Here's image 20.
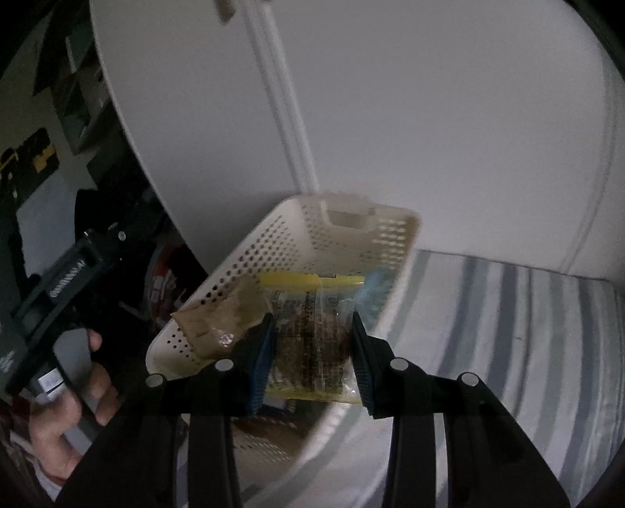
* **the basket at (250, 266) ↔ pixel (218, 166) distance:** 21.2 cm
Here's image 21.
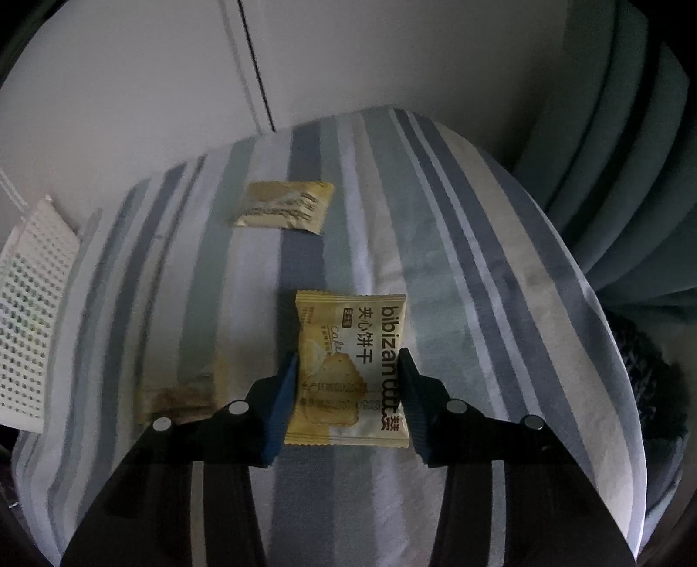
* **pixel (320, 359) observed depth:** 10.0 cm
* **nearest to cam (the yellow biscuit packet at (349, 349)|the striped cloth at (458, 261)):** the yellow biscuit packet
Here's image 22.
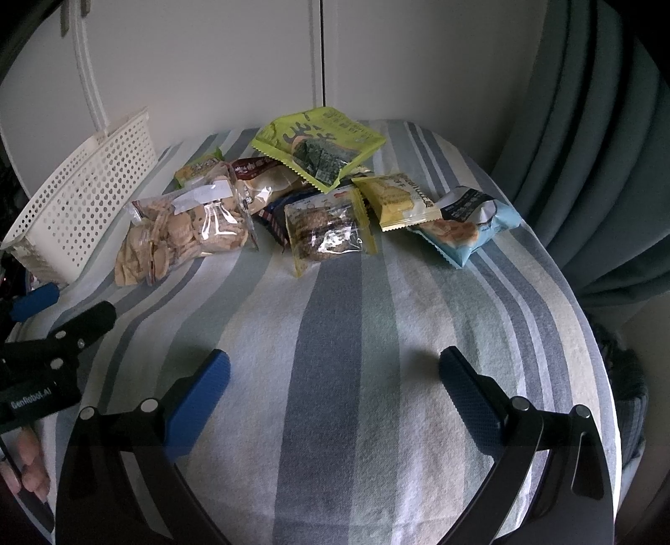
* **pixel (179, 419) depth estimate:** 6.3 cm
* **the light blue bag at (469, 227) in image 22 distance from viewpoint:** 18.5 cm
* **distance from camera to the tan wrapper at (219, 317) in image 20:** 23.0 cm
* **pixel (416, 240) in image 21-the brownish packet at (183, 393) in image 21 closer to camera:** the brownish packet at (183, 393) in image 21
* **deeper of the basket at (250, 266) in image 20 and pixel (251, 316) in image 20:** the basket at (250, 266) in image 20
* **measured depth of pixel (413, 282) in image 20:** 31.3 cm
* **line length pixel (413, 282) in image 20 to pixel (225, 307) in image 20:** 24.4 cm
